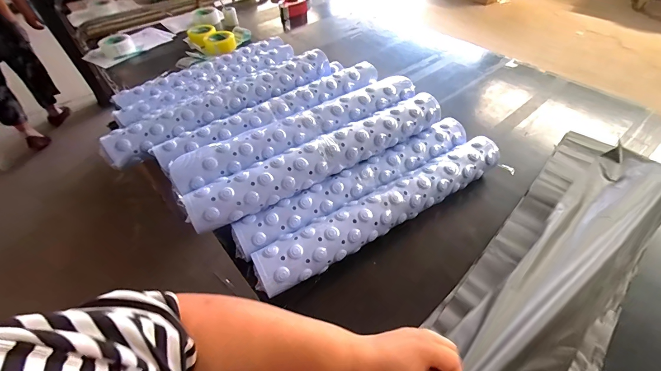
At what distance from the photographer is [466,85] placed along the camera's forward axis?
3.628 feet

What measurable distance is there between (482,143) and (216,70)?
85.4 cm

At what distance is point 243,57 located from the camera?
1.123 m

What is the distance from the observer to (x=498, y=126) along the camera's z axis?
0.949 meters

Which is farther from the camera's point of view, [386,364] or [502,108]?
[502,108]

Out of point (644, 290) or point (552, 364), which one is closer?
point (552, 364)

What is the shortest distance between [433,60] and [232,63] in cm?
75.5

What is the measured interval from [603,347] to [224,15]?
1.768 m

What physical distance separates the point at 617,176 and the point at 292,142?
68.4cm

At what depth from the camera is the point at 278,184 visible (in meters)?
0.622

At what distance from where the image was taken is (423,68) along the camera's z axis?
3.886ft

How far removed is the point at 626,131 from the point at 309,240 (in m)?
0.984

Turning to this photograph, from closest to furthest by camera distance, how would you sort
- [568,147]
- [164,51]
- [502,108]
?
[568,147] < [502,108] < [164,51]

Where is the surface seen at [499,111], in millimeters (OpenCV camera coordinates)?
(530, -234, 996)

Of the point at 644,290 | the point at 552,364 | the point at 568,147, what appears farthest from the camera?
the point at 568,147

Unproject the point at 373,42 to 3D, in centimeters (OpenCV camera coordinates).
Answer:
(18.2, -61.1, 135.0)

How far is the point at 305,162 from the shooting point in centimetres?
63.9

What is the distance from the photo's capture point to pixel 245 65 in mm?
1057

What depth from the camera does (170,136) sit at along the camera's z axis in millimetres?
751

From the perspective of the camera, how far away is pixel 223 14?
1.554 m

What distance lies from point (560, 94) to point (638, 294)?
0.703 meters

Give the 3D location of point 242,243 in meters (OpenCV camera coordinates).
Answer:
(-0.171, 0.113, 0.613)
